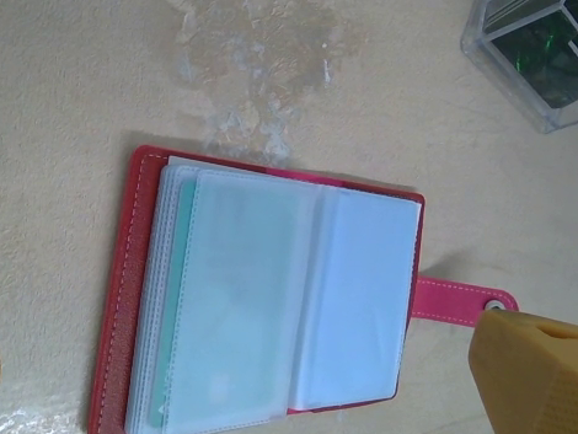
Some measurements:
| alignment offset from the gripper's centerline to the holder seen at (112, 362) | 39 millimetres left; 61 millimetres down |
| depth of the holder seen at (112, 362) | 163 millimetres |
